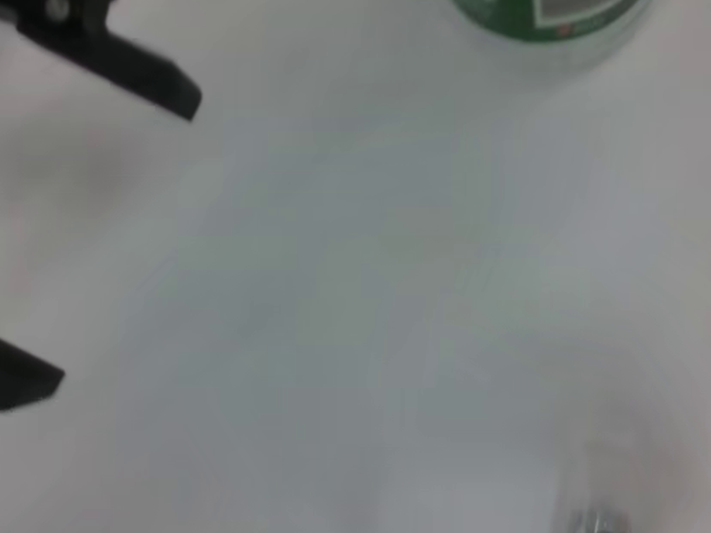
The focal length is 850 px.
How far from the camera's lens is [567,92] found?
242mm

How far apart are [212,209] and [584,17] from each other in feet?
0.399

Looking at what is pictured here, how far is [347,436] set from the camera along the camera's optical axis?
244mm

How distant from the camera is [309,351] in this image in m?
0.250

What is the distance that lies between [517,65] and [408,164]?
1.64 inches

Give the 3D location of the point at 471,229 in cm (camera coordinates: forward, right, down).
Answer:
(24.3, 3.3, -1.1)

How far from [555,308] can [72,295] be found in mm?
148

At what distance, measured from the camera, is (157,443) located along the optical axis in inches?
10.09

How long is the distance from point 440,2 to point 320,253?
82 millimetres

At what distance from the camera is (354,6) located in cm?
26.2

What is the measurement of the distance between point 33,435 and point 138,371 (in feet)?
0.130

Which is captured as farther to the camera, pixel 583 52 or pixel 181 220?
pixel 181 220

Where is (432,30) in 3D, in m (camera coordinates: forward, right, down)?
(0.255, 0.023, -0.070)

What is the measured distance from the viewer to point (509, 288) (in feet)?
0.783

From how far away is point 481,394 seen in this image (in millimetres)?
237

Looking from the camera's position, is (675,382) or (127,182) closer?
(675,382)

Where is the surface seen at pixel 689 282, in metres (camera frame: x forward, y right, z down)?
(0.228, 0.089, 0.004)

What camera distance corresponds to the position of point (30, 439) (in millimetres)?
266

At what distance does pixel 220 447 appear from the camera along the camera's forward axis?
25.2 cm

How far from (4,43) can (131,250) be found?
0.085m
